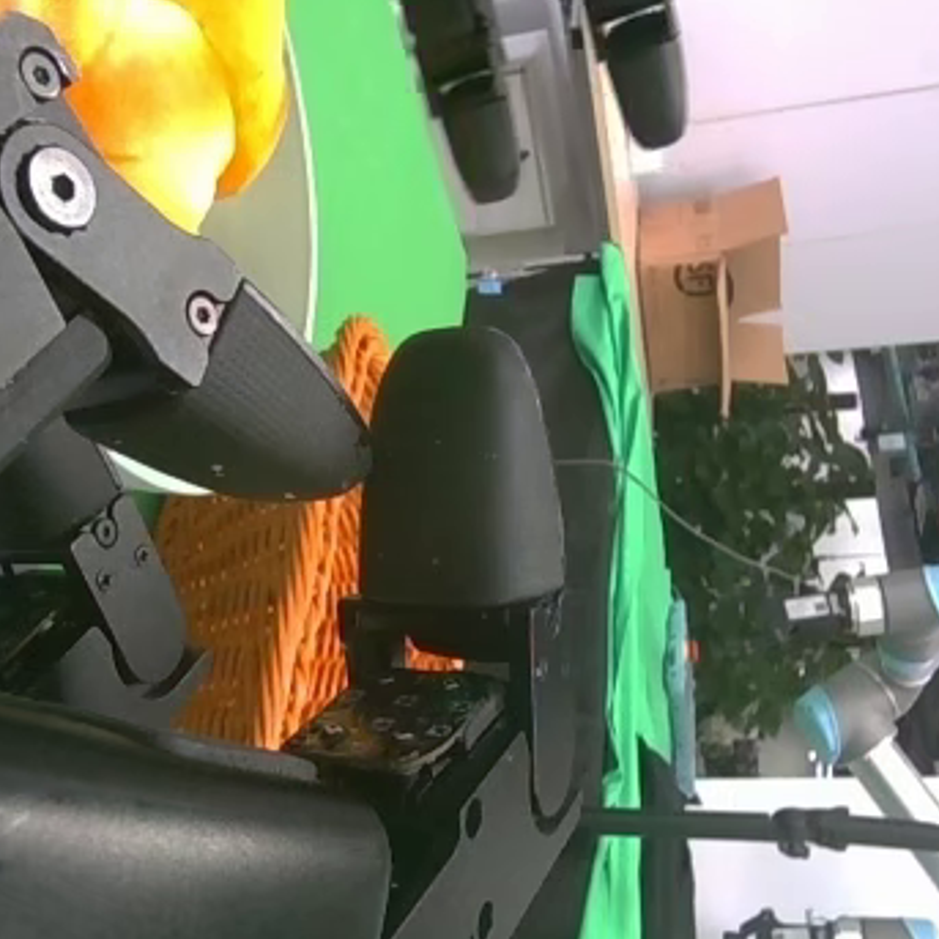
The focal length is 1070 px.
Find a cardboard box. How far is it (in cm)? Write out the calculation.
Location: (707, 253)
Edges: (713, 198), (713, 384)
Apparent size = 384 - 198 = 186 px
Actual size ≈ 44.4 cm
Depth = focal length × actual size / apparent size = 1070 × 44.4 / 186 = 255.4 cm
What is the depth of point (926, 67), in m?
2.369
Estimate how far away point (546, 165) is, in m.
2.348
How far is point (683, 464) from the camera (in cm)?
519.0
